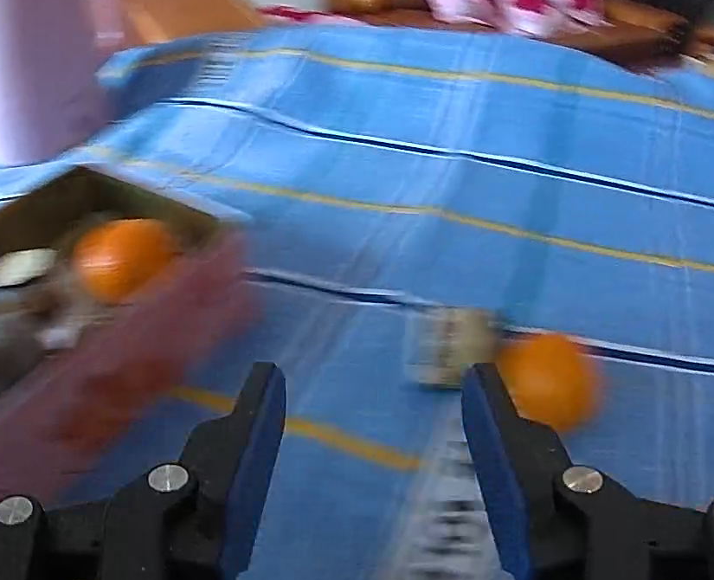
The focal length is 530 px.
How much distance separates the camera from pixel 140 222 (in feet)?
0.81

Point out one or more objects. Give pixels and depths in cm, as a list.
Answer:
- small pale jar [450, 344]: 19.2 cm
- loose orange [546, 379]: 17.8 cm

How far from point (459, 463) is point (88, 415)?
0.14m

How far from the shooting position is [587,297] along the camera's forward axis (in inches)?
9.70

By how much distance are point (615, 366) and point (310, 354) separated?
132 millimetres

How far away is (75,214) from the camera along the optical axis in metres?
0.30

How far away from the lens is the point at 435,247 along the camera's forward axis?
0.920 ft

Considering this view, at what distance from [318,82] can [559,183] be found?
212mm

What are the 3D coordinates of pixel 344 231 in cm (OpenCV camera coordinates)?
(-0.7, -3.3, 29.9)

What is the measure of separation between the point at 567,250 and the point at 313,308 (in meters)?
0.14

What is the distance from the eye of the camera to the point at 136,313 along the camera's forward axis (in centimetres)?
18.2

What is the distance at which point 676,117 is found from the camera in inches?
12.95

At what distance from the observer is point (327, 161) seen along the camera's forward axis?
0.37m

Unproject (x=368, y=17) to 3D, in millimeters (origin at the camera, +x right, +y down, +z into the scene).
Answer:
(45, -1172, 2087)

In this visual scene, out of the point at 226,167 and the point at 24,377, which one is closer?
the point at 24,377

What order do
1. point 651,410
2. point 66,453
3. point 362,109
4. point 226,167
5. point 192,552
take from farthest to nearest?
point 362,109
point 226,167
point 651,410
point 66,453
point 192,552

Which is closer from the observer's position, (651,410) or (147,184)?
(651,410)

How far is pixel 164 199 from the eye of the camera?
0.847 feet
